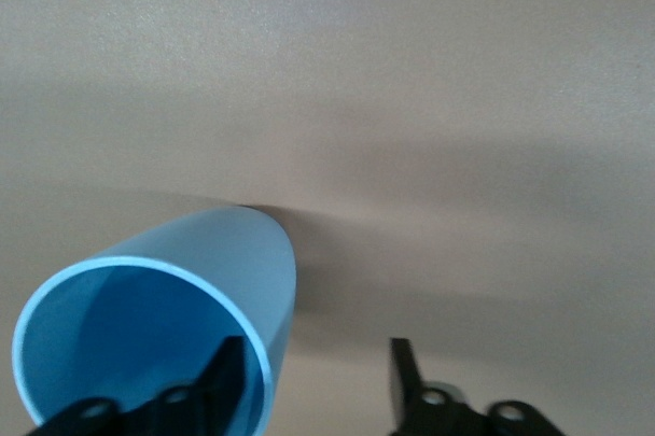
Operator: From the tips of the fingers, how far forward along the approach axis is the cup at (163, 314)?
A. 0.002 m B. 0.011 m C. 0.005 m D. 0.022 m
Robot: D. 0.022 m
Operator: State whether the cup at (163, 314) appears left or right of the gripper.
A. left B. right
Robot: A. left
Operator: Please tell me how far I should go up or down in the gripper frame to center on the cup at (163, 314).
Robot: Up 0.010 m
